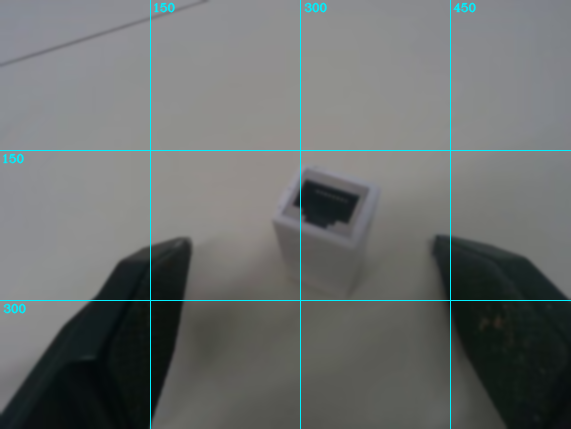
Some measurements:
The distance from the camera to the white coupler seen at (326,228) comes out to 9 cm.
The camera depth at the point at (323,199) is 9 cm.
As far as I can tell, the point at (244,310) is 10 cm from the camera.
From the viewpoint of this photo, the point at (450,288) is 9 cm away.
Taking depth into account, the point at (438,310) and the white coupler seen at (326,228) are 4 cm apart.
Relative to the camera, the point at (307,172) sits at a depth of 9 cm.
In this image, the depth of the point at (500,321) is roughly 7 cm.
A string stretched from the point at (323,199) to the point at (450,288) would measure 4 cm.
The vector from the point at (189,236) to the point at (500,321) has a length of 9 cm.
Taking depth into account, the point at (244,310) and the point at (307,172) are 4 cm apart.
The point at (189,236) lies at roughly 12 cm from the camera.
